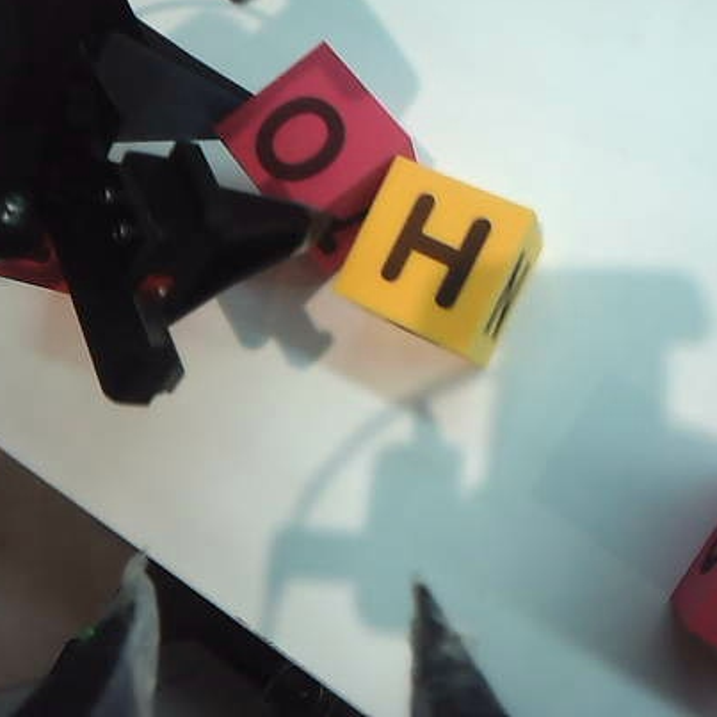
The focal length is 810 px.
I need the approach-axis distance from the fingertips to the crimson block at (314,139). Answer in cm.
~19.3 cm
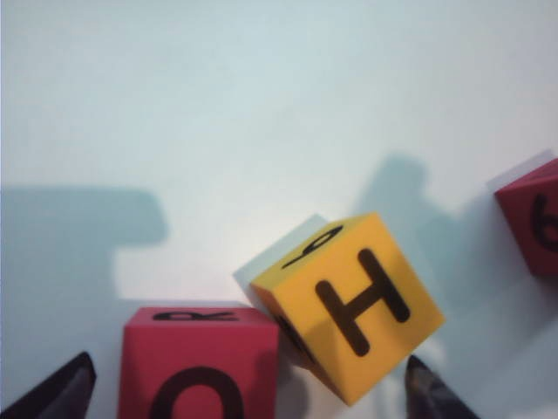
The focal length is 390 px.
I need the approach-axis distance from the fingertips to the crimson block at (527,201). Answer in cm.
~12.0 cm
